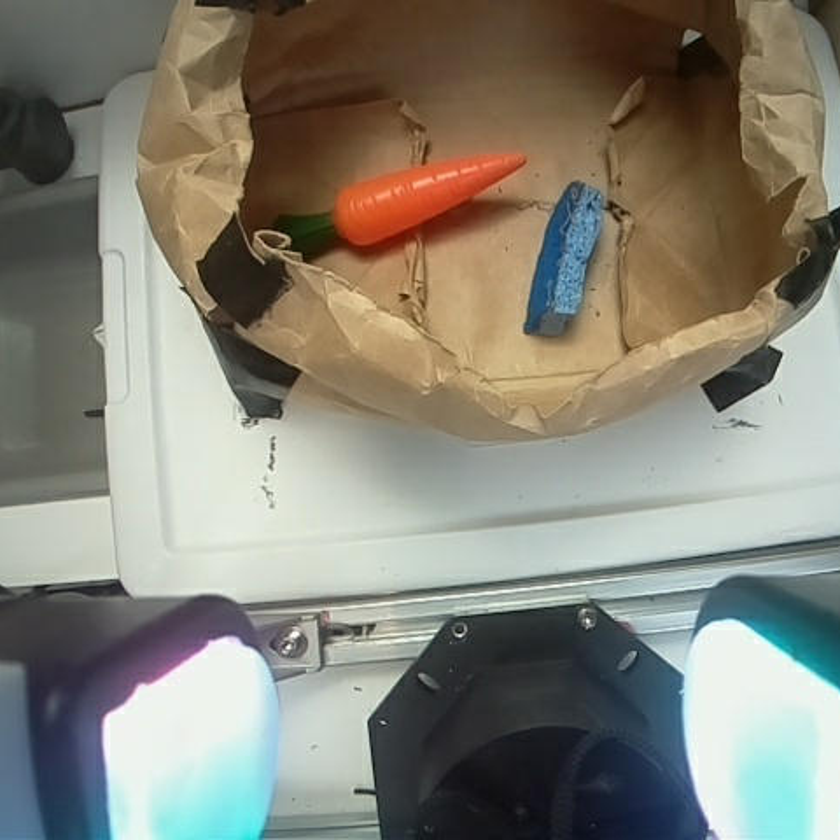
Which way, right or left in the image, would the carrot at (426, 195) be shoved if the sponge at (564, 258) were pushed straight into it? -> left
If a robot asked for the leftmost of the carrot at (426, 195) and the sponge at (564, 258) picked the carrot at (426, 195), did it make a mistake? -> no
